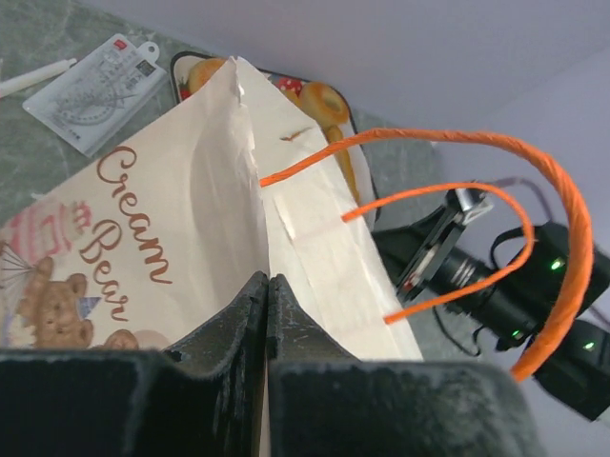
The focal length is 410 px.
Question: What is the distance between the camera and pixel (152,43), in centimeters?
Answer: 54.1 centimeters.

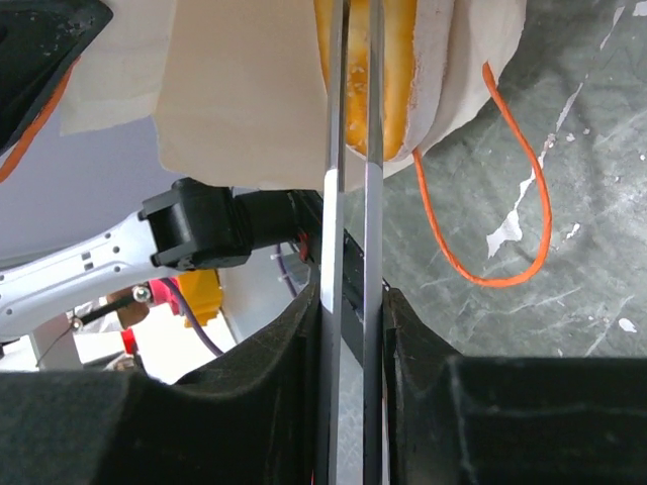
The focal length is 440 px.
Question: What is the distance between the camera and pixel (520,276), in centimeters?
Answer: 24.9 centimeters.

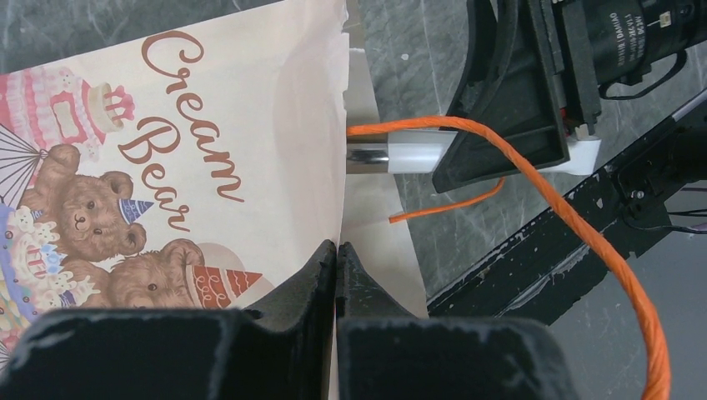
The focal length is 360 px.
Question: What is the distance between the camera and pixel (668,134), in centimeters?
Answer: 43.5 centimeters.

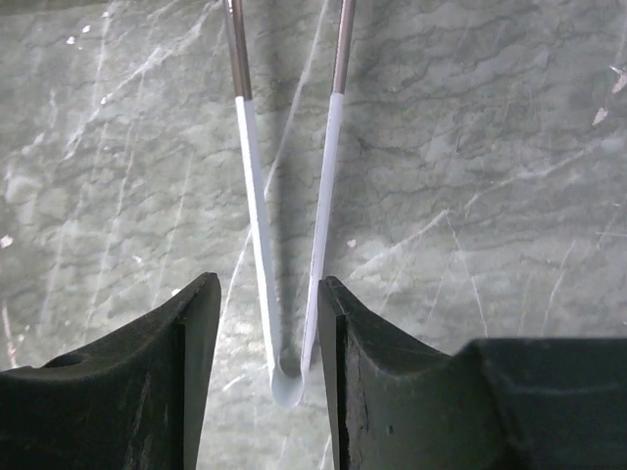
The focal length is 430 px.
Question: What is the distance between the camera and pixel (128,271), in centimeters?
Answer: 23.0 centimeters.

